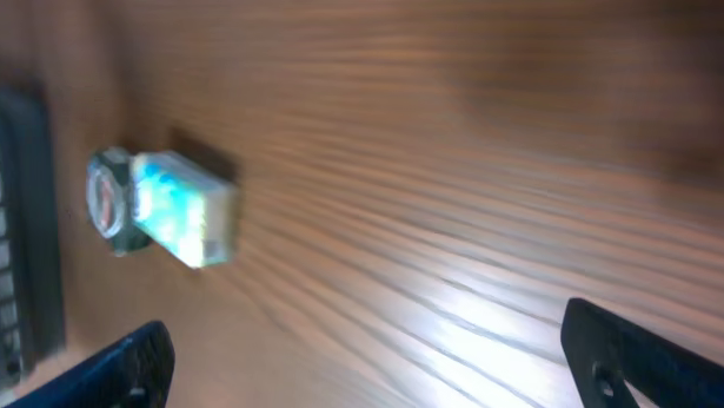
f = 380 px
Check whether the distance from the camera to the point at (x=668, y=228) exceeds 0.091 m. Yep.
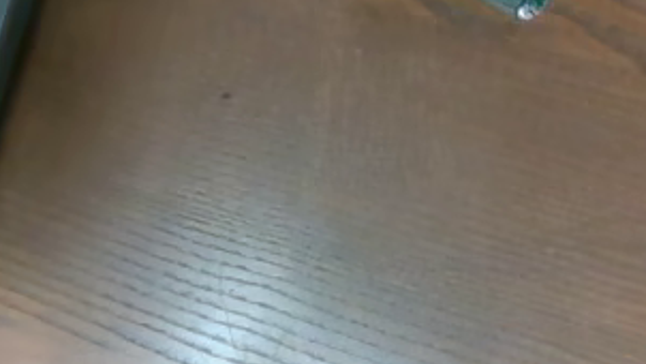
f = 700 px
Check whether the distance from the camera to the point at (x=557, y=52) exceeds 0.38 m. Nope.
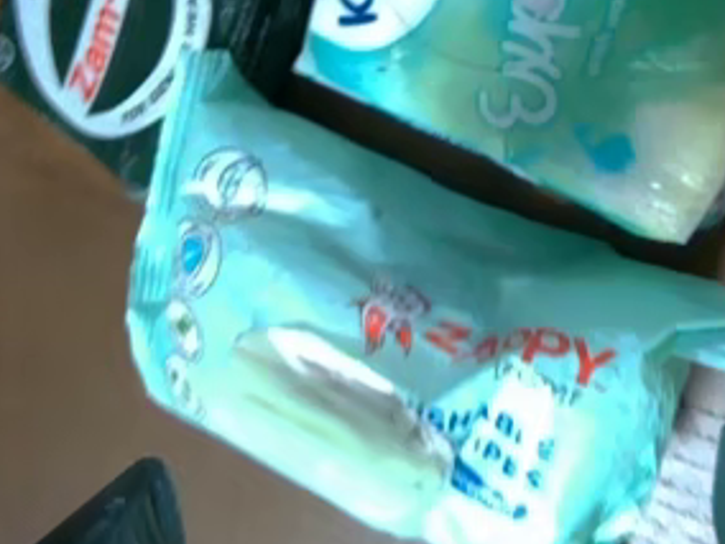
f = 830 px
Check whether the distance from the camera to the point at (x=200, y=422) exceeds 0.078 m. Yep.
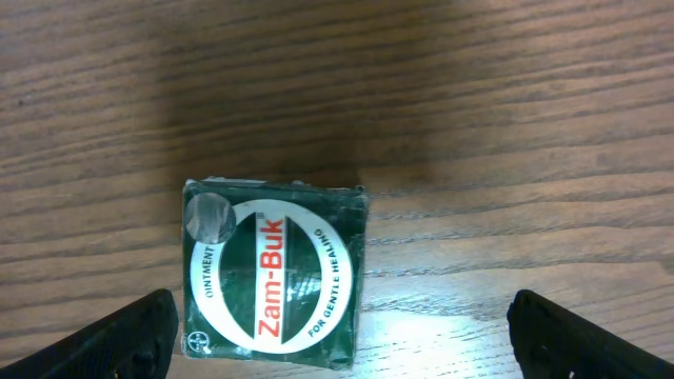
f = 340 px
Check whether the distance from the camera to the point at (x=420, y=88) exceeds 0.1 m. Yep.
